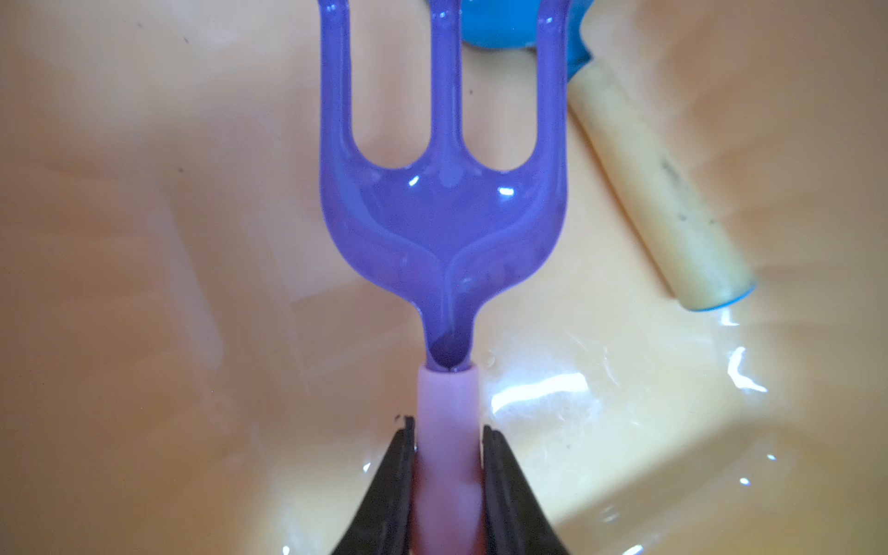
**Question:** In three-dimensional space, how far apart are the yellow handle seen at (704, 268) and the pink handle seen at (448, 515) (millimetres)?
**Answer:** ~117mm

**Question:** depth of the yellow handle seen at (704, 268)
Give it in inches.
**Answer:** Close to 4.5in.

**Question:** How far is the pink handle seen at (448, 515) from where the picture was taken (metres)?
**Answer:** 0.077m from the camera.

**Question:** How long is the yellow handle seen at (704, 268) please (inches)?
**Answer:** Looks like 3.9in.

